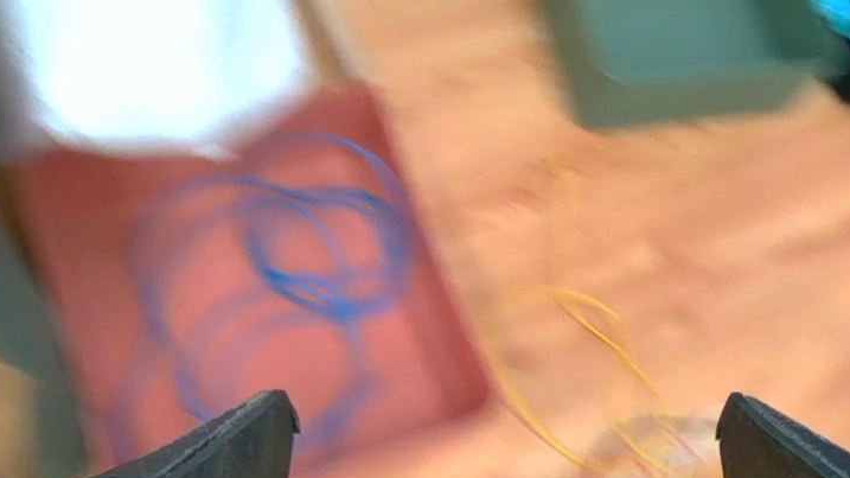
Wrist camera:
1. Identify whether the red tray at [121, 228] is left or right of the gripper in the image.
(A) left
(B) right
A
2. How far does the camera sit from the red tray?
(A) 128mm
(B) 285mm
(C) 426mm
(D) 191mm
C
